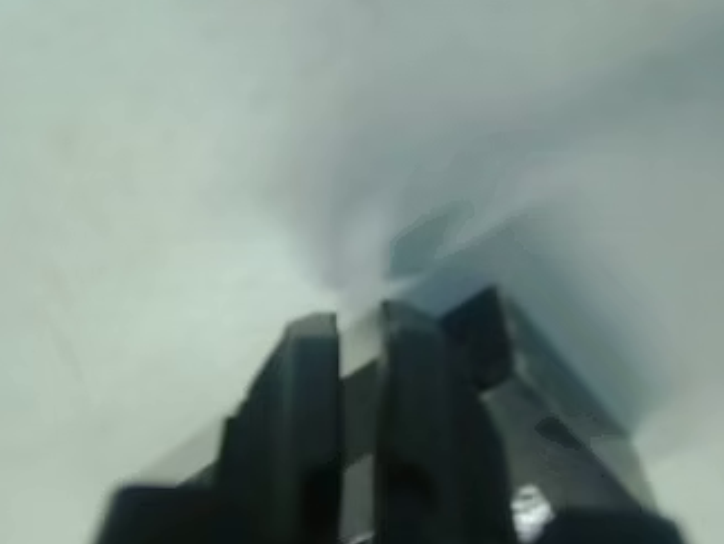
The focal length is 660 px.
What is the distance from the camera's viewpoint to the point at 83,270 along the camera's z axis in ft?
0.41

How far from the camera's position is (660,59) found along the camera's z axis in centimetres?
10.2

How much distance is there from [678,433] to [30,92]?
0.14m

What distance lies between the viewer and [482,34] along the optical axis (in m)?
0.10

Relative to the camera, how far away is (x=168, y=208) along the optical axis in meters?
0.12

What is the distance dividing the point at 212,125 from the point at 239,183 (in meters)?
0.01

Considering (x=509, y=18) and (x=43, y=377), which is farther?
(x=43, y=377)

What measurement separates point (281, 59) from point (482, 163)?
35mm

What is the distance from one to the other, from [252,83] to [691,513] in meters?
0.14

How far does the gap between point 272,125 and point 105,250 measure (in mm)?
40

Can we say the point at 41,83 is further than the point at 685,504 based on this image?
No

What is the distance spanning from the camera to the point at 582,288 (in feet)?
0.40

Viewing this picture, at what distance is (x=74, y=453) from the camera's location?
5.91 inches

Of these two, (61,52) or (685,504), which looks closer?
(61,52)

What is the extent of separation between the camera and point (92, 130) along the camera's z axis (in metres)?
0.11

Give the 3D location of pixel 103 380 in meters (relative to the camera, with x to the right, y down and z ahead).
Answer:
(-0.055, 0.023, 0.138)

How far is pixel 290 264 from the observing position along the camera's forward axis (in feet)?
0.40

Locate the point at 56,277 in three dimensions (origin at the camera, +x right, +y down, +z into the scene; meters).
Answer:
(-0.058, 0.001, 0.125)

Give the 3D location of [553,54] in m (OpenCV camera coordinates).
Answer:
(0.028, -0.031, 0.102)

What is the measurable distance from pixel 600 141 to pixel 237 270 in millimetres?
66

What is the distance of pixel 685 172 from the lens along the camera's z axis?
11.0 centimetres
